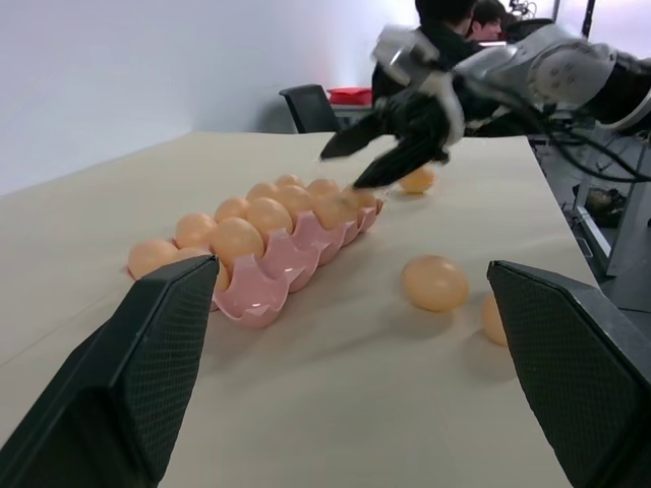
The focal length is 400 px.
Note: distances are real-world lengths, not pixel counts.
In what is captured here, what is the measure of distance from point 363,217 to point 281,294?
5.28 inches

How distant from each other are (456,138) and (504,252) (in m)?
0.107

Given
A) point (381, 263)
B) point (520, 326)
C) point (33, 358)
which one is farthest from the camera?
point (381, 263)

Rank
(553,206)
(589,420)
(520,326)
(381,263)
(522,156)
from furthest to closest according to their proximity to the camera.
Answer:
(522,156) > (553,206) > (381,263) > (520,326) > (589,420)

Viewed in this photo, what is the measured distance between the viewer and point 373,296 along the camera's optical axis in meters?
0.303

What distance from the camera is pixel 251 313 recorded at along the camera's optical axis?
25.8 cm

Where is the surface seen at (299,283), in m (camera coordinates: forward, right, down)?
(0.300, -0.018, 0.028)

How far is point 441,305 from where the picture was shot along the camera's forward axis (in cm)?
27.4

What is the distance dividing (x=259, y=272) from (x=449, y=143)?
7.16 inches

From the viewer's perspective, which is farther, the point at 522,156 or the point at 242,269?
the point at 522,156

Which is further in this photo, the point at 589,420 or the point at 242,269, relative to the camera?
the point at 242,269

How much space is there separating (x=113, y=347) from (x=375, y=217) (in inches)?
14.07

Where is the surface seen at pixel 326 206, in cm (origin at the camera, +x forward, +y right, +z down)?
(35.2, 0.1, -3.4)

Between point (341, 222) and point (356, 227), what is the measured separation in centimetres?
3.3

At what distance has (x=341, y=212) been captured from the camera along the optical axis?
0.344 meters

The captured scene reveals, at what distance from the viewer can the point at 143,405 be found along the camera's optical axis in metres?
0.063

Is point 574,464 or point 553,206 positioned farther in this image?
point 553,206

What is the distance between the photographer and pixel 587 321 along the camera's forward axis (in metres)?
0.067

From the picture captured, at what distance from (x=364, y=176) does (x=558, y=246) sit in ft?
0.592

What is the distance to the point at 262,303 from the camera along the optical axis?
0.889 feet

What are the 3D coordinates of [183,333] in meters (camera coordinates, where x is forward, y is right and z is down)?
(0.078, -0.027, 0.017)

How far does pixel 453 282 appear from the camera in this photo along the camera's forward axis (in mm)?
271

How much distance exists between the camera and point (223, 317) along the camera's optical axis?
0.292 meters
